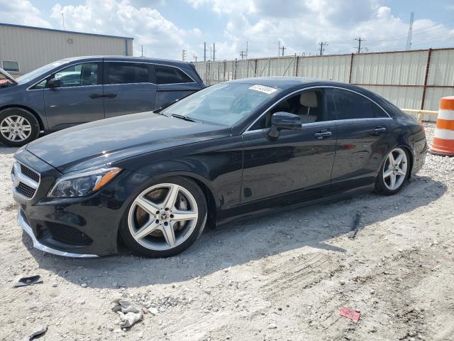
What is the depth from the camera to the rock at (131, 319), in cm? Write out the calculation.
Edge pixels: (119, 317), (143, 317)
Actual span across the view ≈ 15.1 cm
Apparent span = 143 - 119 = 24 px
Focal length ≈ 400 px
Distance from the camera = focal length × actual span / apparent span = 400 × 15.1 / 24 = 251.7 cm
